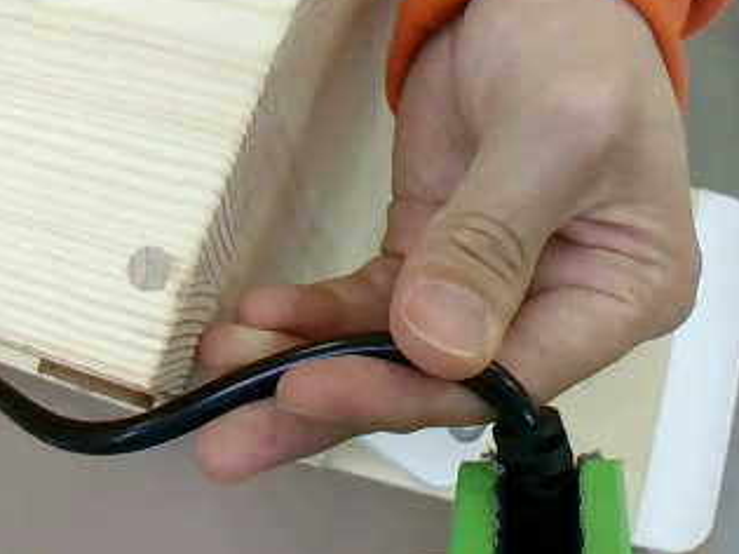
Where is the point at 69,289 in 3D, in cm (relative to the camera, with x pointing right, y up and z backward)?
(-5.3, -0.2, -14.4)

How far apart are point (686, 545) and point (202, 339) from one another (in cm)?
32.5

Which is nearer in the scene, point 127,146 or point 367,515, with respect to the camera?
point 127,146

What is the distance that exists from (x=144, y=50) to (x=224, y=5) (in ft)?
0.057

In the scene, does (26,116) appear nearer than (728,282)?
Yes

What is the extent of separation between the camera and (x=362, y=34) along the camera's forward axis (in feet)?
0.696

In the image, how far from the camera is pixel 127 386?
0.464 feet

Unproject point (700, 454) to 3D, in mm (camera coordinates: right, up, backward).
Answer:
(167, -92, -405)

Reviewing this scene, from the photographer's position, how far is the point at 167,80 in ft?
0.504

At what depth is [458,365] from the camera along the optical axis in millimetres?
138

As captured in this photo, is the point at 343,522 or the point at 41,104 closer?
the point at 41,104

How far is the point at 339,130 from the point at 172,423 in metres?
0.096

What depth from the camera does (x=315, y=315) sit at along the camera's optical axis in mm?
171

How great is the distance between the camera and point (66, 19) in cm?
15.9

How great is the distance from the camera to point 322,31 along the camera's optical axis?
0.177 metres

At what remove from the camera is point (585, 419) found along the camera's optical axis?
415 mm

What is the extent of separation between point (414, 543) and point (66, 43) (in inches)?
14.03

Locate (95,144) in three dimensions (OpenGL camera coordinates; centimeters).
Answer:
(-5.1, 2.4, -15.1)

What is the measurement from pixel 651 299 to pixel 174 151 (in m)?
0.102

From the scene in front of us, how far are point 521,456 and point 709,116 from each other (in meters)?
1.524

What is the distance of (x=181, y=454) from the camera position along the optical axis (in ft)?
1.528
